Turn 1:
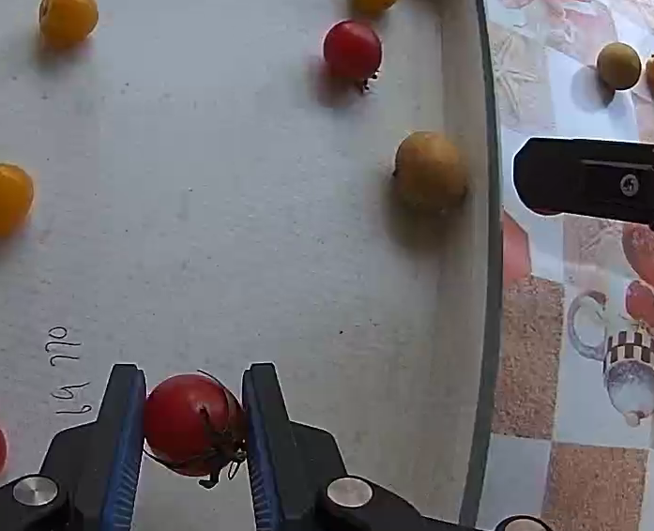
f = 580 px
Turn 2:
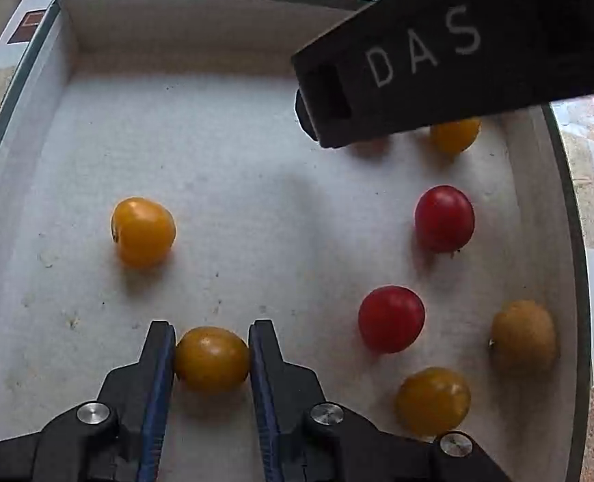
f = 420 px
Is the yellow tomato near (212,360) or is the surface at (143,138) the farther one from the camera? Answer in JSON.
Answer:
{"value": "surface at (143,138)"}
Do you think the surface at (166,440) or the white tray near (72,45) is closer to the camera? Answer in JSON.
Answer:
{"value": "surface at (166,440)"}
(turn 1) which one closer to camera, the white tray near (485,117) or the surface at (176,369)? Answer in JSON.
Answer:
{"value": "surface at (176,369)"}
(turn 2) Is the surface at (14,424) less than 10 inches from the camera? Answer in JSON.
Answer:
{"value": true}
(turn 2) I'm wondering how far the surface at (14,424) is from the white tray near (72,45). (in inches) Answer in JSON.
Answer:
{"value_in": 6.3}
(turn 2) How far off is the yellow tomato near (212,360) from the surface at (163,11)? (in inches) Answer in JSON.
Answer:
{"value_in": 5.4}
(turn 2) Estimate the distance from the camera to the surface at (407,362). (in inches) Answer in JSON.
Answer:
{"value_in": 5.4}
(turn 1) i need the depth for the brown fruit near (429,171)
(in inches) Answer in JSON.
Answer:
{"value_in": 7.5}
